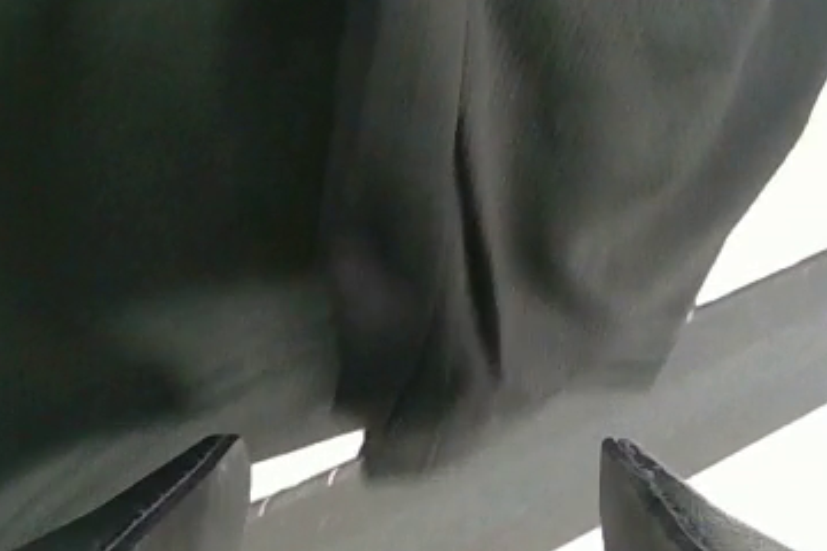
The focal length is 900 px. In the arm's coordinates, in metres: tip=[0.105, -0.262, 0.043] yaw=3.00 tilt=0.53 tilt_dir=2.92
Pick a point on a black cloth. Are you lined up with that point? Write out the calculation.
Black cloth: at (187, 90)
Spot straight below the gripper: (338, 322)
Offset right in the picture ≈ -0.017 m
Offset up in the picture ≈ 0.059 m
Picture right, in the arm's axes = (cos(yaw), sin(yaw)) = (cos(3.00), sin(3.00)) = (-0.990, 0.141)
Picture up, in the arm's axes = (-sin(yaw), cos(yaw)) = (-0.141, -0.990)
Move = offset right · picture right + offset up · picture up = -0.017 · (-0.990, 0.141) + 0.059 · (-0.141, -0.990) = (0.009, -0.061) m
Goal = tip + move = (0.105, -0.262) + (0.009, -0.061) = (0.114, -0.323) m
Distance to move = √(0.009² + (-0.061)²) = 0.062 m
Lined up (within 0.02 m)? 0.062 ≥ 0.02, so no
